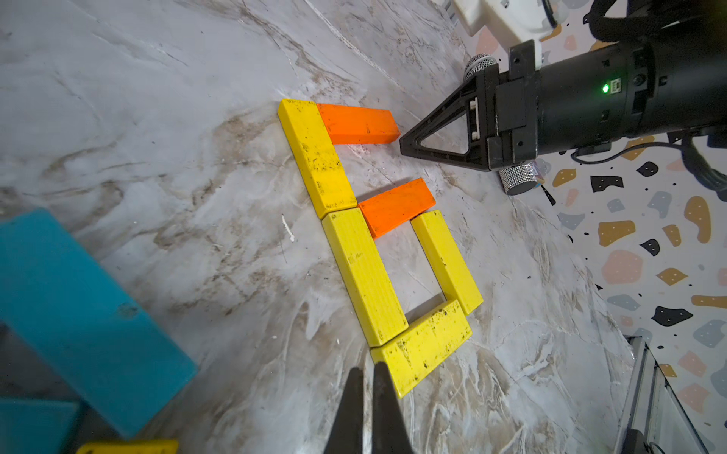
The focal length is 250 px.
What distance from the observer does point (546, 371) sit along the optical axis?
0.271 metres

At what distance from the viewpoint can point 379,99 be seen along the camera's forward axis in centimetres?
28.7

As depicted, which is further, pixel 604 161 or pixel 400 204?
pixel 604 161

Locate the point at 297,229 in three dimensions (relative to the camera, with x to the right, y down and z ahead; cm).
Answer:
(-4.2, -0.4, 17.5)

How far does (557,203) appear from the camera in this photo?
504 mm

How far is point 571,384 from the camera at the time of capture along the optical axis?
28.8cm

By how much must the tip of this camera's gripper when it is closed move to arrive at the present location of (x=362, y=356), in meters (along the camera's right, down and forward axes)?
(0.002, 0.024, 0.073)

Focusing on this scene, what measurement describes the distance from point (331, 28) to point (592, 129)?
26.7 centimetres

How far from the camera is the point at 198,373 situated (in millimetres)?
121

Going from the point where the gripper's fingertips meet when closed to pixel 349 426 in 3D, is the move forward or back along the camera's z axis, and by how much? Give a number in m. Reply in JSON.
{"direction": "back", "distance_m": 0.027}

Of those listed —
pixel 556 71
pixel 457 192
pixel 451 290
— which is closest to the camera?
pixel 556 71

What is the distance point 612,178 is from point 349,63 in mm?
484

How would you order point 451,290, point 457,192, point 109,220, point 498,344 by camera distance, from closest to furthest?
point 109,220 → point 451,290 → point 498,344 → point 457,192

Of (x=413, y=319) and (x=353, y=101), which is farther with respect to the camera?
(x=353, y=101)

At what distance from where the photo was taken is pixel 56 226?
0.103 metres

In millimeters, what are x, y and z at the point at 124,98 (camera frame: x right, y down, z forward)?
(-135, -74, 147)

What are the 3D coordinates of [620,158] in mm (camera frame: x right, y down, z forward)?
(441, -123, 432)

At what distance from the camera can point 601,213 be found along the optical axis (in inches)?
18.15

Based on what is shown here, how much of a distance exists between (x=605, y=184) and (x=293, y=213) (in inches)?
21.91

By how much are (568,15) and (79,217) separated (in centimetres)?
67.7

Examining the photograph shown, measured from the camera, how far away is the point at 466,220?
293 mm

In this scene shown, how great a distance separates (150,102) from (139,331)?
12.7cm

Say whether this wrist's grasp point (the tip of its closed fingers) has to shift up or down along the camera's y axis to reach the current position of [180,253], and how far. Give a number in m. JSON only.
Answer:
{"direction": "up", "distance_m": 0.042}

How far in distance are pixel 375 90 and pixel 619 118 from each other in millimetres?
212

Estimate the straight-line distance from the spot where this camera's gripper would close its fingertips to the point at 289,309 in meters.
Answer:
0.072

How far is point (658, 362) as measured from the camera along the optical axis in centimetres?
45.5

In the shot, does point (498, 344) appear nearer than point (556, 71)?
No
